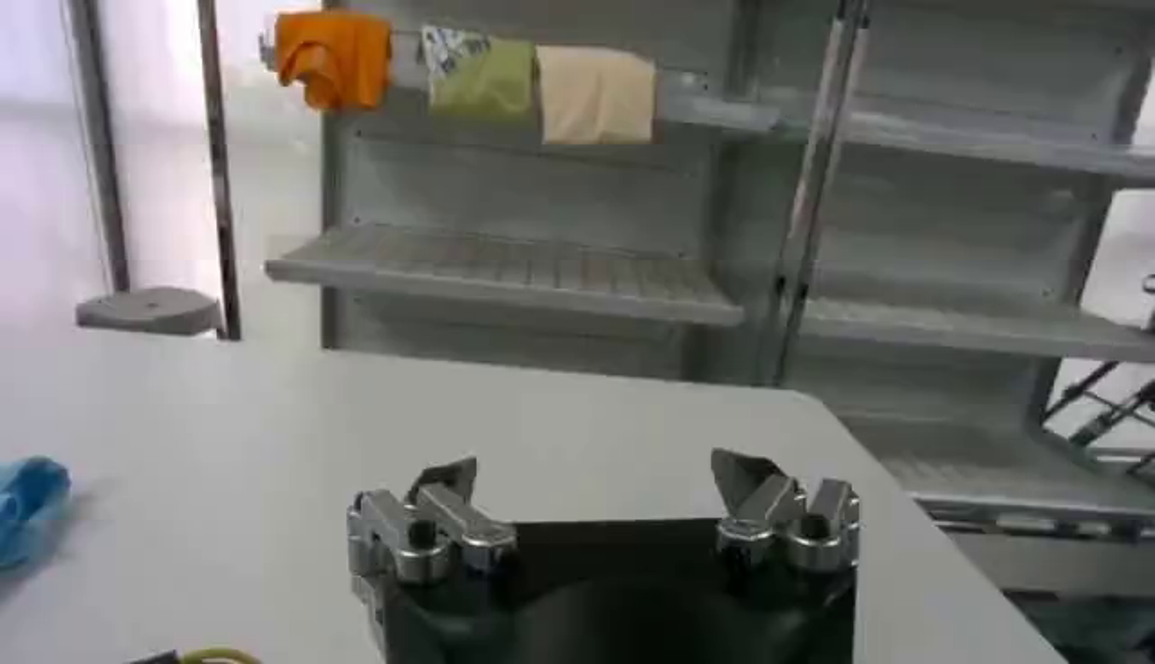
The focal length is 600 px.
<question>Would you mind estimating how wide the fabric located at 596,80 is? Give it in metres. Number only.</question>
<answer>0.191</answer>
